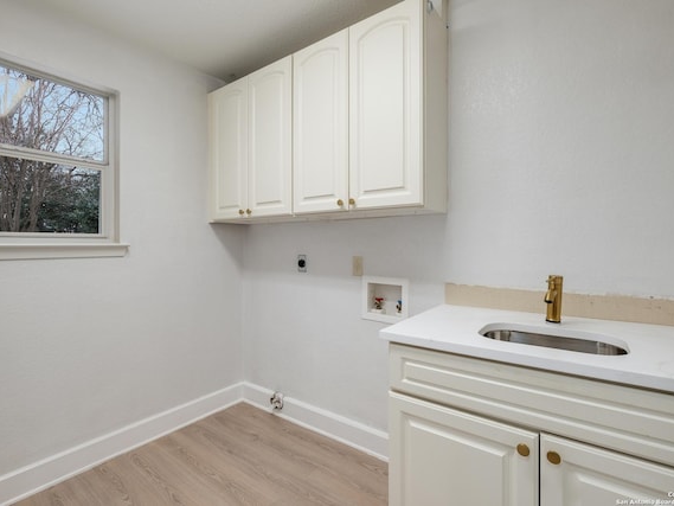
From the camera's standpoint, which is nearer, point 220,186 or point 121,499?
point 121,499

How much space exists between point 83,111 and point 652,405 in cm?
279

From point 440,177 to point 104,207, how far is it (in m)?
1.94

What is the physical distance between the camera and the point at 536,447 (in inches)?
39.2

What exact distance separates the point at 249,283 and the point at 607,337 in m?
2.24

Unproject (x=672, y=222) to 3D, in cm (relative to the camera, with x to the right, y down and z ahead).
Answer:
(126, -12, 129)

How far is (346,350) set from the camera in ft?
7.06

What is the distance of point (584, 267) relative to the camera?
1.45 m

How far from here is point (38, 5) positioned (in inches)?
68.9

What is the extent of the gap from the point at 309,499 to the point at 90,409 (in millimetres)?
1326

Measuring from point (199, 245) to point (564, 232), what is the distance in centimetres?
220

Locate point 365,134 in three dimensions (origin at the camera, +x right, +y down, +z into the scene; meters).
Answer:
(0.14, -0.57, 1.65)

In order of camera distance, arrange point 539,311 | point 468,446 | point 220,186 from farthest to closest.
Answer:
point 220,186 > point 539,311 > point 468,446

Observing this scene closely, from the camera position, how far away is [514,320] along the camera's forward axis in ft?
4.66

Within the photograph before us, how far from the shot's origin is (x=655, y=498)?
2.80 feet

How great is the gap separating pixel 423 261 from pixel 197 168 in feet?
5.56

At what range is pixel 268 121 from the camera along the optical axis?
2.08 m

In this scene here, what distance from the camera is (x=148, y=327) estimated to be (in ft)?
7.22

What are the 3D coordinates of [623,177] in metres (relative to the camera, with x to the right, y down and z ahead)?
(1.14, -0.30, 1.36)

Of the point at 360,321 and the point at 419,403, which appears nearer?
the point at 419,403

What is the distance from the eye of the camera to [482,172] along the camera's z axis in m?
1.67

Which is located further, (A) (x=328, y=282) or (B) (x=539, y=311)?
(A) (x=328, y=282)

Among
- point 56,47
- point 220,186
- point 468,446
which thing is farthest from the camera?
point 220,186
